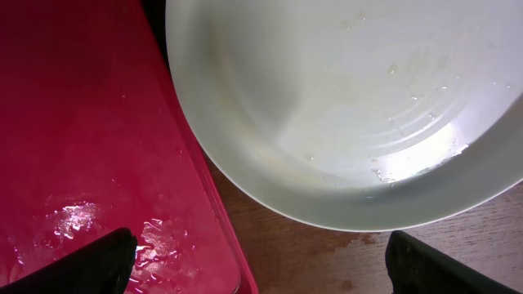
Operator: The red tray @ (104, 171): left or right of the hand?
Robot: Left.
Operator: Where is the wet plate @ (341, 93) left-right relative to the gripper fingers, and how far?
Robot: Right by 1.8 in.
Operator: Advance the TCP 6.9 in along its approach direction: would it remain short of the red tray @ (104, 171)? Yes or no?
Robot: No.
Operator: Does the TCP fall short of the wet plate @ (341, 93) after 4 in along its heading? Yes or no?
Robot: No.
